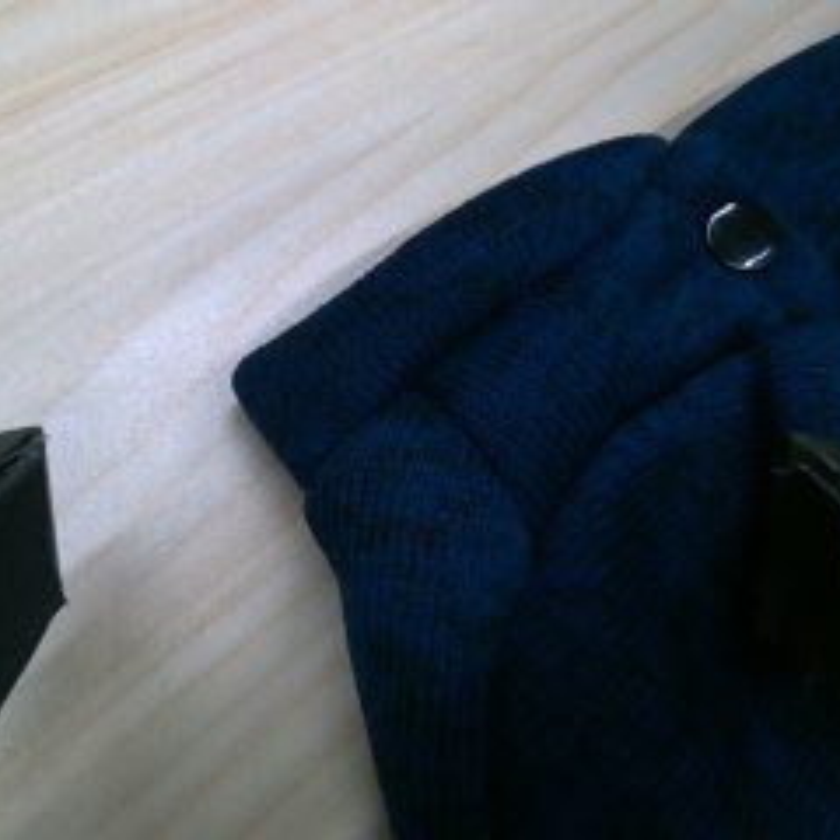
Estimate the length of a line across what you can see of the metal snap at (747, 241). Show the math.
Physical size ≈ 1.0 cm
Endpoints: (716, 210), (766, 260)
Size in the image = √((766 - 716)² + (260 - 210)²) = 71 px
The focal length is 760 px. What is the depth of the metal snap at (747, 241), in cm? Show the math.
Distance = focal length × physical size / size in the image = 760 × 1.0 / 71 = 10.7 cm
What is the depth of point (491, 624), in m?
0.09
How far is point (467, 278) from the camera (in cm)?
10.1
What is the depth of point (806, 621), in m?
0.08
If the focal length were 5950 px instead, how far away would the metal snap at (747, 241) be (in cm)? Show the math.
Distance = focal length × physical size / size in the image = 5950 × 1.0 / 71 = 83.8 cm
